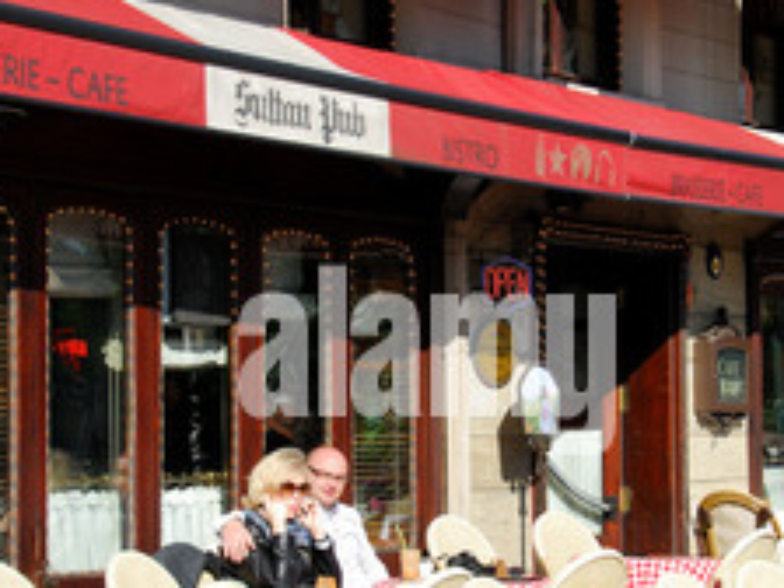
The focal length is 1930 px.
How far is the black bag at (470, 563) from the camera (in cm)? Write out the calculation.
Edge pixels: (437, 557), (497, 570)
Actual size ≈ 29.2 cm
Size in the image = √((497 - 437)² + (570 - 557)²) = 61 px
Depth = focal length · actual size / size in the image = 1930 · 29.2 / 61 = 923.9 cm
